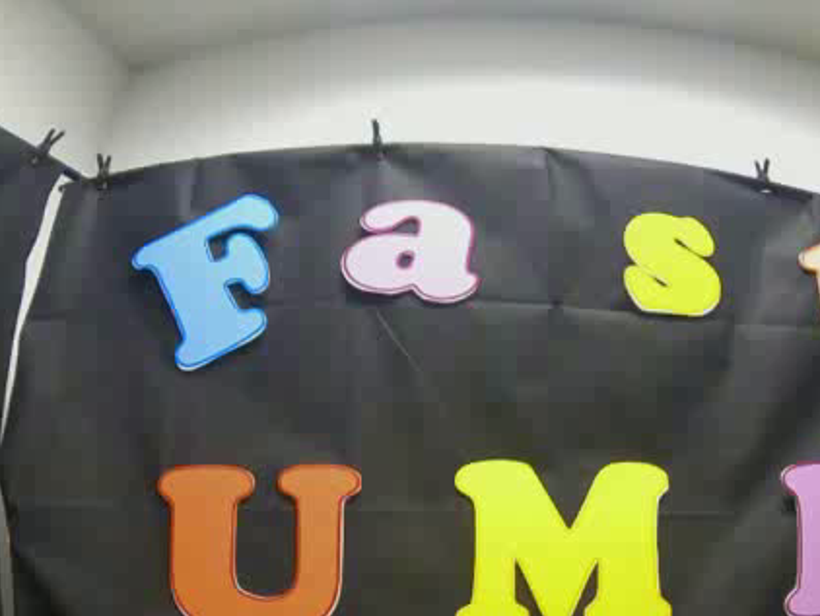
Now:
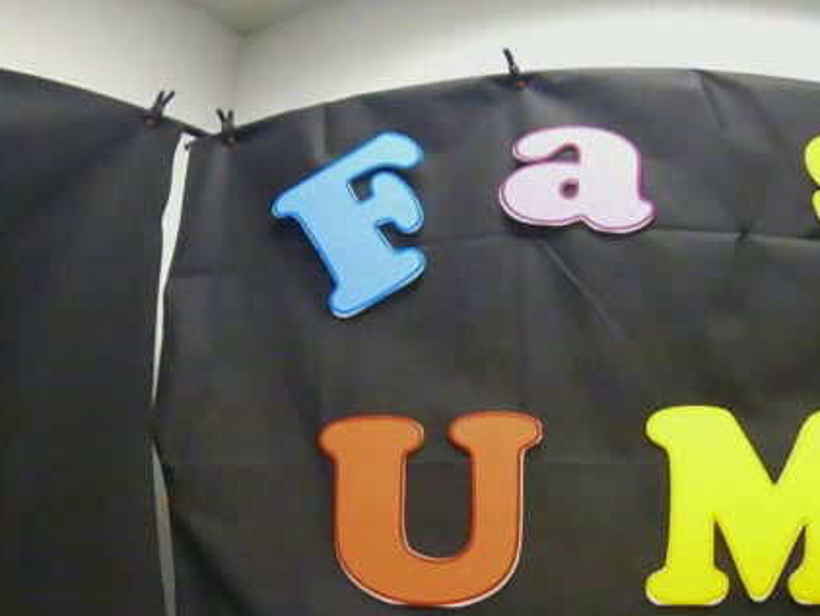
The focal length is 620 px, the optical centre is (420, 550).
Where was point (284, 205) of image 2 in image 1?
[144, 257]
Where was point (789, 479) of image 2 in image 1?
[582, 523]
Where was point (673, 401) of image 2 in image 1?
[480, 455]
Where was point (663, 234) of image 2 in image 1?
[483, 304]
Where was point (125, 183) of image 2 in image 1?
[2, 220]
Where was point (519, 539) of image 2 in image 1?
[340, 579]
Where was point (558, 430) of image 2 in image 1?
[376, 481]
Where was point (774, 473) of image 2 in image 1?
[568, 518]
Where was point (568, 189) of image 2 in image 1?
[404, 260]
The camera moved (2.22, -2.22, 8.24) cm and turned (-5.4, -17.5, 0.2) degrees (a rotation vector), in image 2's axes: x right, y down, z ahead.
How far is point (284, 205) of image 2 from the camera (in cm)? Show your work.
Same point in image 1: (144, 257)
Lens distortion: too large to triangulate
Depth ≈ 87.0 cm
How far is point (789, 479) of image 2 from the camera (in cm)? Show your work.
Same point in image 1: (582, 523)
Lens distortion: too large to triangulate
Depth ≈ 70.8 cm
